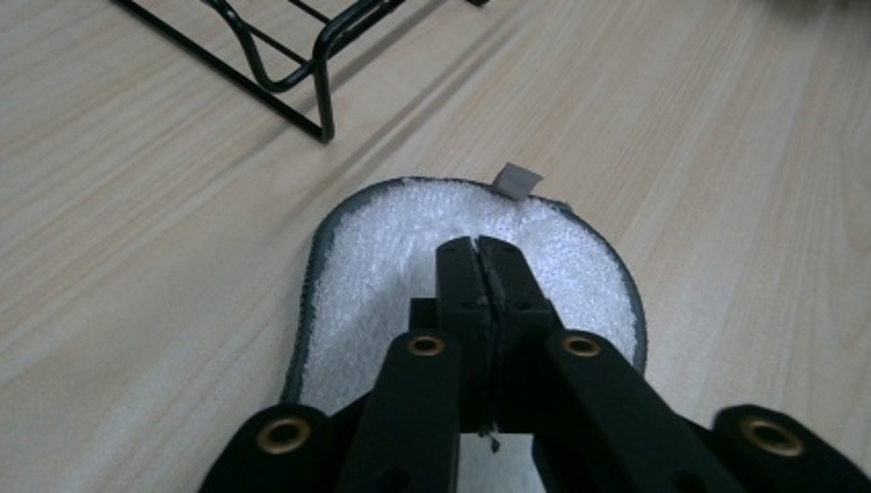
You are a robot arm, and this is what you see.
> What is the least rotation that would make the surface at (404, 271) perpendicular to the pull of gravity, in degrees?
3 degrees
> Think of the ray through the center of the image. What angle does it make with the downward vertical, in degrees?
28 degrees
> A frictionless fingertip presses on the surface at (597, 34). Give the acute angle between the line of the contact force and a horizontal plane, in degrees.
90 degrees
